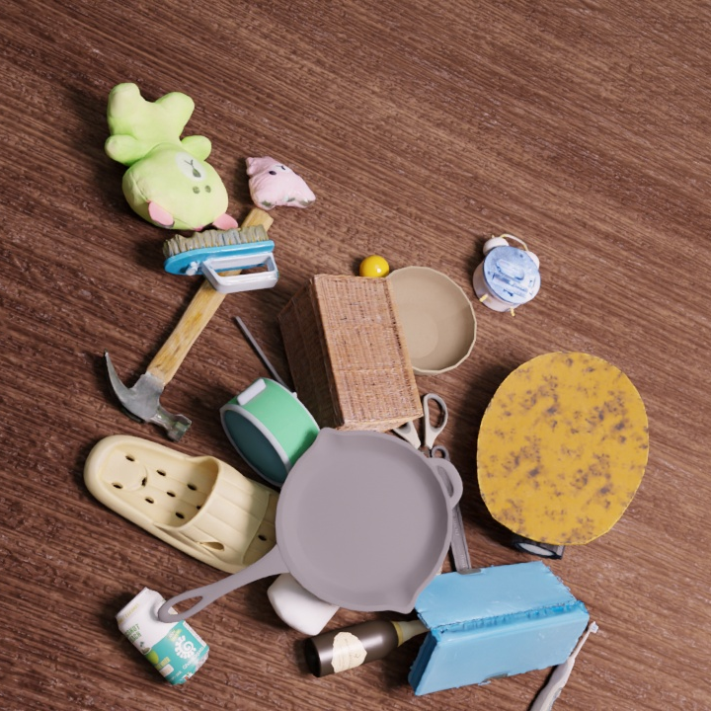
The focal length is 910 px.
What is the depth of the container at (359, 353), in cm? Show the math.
Opposite edges: (323, 274), (369, 430)
True size parallel to the image plane ≈ 20.1 cm
Size in the image = √((369 - 323)² + (430 - 274)²) = 163 px
Distance from the camera = focal length × true size / size in the image = 910 × 20.1 / 163 = 112.2 cm
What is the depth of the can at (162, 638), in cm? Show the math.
Opposite edges: (129, 601), (196, 671)
True size parallel to the image plane ≈ 10.5 cm
Size in the image = √((196 - 129)² + (671 - 601)²) = 97 px
Distance from the camera = focal length × true size / size in the image = 910 × 10.5 / 97 = 98.5 cm
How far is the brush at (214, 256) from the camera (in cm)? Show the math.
Opposite edges: (163, 268), (273, 255)
True size parallel to the image plane ≈ 13.6 cm
Size in the image = √((273 - 163)² + (268 - 255)²) = 111 px
Distance from the camera = focal length × true size / size in the image = 910 × 13.6 / 111 = 111.5 cm
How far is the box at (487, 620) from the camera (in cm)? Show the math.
Opposite edges: (418, 651), (589, 617)
True size parallel to the image plane ≈ 21.1 cm
Size in the image = √((589 - 418)² + (651 - 617)²) = 174 px
Distance from the camera = focal length × true size / size in the image = 910 × 21.1 / 174 = 110.4 cm
